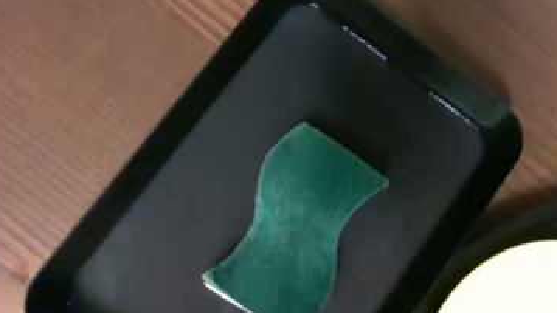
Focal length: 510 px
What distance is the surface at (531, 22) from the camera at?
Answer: ~35.5 cm
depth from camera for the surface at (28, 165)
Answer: ~33.3 cm
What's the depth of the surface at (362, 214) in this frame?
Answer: ~33.3 cm
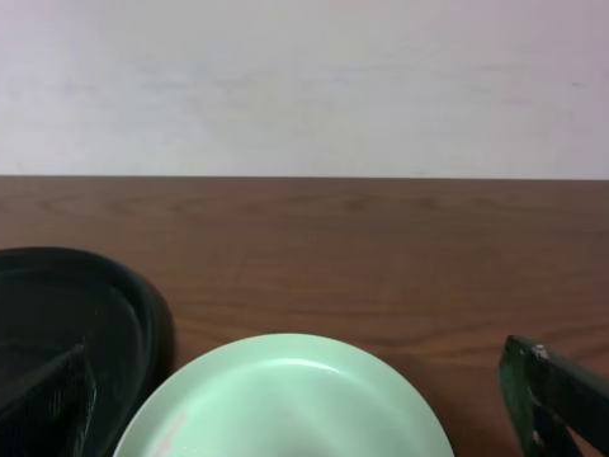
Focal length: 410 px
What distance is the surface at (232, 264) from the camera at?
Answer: ~42.9 cm
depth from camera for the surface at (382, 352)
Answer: ~32.3 cm
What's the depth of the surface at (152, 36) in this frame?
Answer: ~53.1 cm
